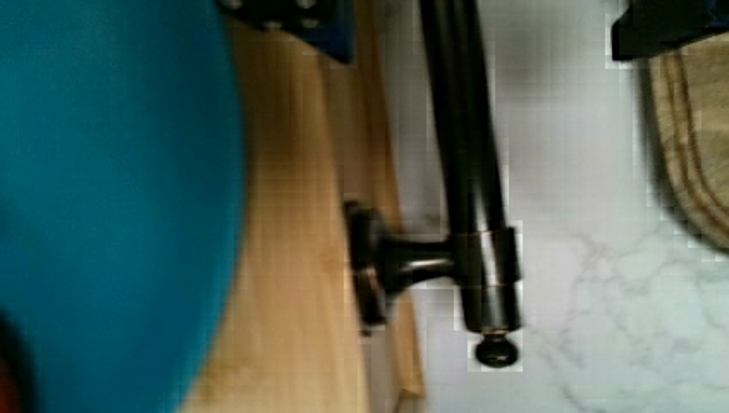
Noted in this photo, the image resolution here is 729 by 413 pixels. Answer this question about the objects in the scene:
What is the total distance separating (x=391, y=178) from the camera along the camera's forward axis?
27.4 cm

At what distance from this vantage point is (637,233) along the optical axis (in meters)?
0.26

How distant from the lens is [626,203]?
0.852ft

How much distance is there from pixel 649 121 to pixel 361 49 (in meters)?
0.14

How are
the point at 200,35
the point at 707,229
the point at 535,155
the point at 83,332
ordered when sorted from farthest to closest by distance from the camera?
the point at 535,155 > the point at 707,229 > the point at 83,332 > the point at 200,35

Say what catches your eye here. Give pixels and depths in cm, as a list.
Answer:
- handle [468, 172]: 18.7 cm

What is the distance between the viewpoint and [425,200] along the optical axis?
27.7cm

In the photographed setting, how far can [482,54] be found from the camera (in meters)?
0.19

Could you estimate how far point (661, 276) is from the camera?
10.14 inches

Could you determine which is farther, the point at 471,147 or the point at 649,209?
the point at 649,209

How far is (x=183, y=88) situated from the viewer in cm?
14.8

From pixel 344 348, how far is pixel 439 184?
13.7 centimetres

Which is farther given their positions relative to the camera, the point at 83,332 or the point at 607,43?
the point at 607,43

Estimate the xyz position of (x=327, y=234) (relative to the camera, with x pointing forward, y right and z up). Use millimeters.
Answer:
(156, -13, -10)

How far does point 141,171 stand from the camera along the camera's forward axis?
0.526 ft

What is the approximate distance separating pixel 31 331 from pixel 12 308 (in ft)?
0.03

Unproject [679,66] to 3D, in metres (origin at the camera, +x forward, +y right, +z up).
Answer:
(0.241, 0.139, 0.061)

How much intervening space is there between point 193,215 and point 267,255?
0.03 meters
